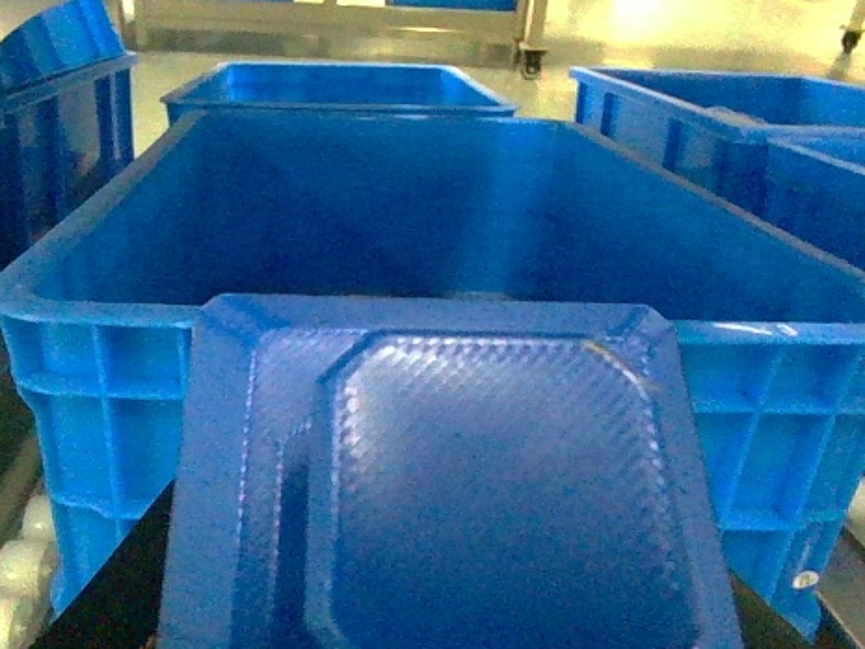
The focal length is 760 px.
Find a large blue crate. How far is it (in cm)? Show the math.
Position in the image: (348, 421)
Opposite edges: (173, 511), (711, 511)
Size in pixels = 711 - 173 = 538 px
Real size ≈ 4.5 cm
Distance from the camera = focal length × real size / size in pixels = 760 × 4.5 / 538 = 6.4 cm
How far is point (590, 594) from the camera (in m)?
0.060
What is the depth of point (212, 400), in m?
0.065
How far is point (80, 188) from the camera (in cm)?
84.1
